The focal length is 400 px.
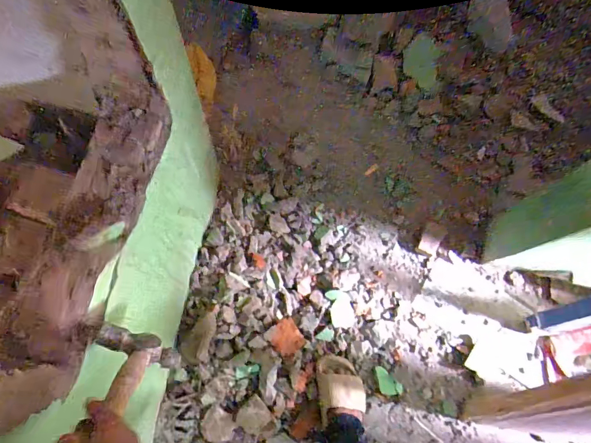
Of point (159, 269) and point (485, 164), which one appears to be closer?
point (159, 269)

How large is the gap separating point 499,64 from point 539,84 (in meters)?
0.146

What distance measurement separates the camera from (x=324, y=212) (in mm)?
1345

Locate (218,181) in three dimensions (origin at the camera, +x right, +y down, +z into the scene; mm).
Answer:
(-253, -132, 1315)

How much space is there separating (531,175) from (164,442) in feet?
4.314

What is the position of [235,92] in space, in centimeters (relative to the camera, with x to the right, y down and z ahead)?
(-20.4, -44.1, 136.5)

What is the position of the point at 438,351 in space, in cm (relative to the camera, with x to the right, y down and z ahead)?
(45.0, 41.0, 125.6)

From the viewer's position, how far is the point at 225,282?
116.2cm

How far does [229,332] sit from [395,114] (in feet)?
3.011

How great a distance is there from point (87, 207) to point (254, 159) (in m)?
0.753

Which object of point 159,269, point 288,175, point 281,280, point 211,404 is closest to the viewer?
point 159,269

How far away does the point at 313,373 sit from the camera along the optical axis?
3.880 feet

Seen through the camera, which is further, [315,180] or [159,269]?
[315,180]

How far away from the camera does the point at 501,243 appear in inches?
51.21

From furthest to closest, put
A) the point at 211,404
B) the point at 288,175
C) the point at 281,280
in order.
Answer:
1. the point at 288,175
2. the point at 281,280
3. the point at 211,404

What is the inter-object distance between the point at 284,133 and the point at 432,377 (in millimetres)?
928

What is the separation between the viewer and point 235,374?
3.721ft

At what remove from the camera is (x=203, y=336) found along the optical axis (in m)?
1.140

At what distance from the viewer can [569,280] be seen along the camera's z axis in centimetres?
123.9

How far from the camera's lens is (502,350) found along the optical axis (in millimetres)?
1263

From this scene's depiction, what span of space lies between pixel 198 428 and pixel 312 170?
86.1 cm

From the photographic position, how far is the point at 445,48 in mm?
1335

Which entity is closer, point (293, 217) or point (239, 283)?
point (239, 283)
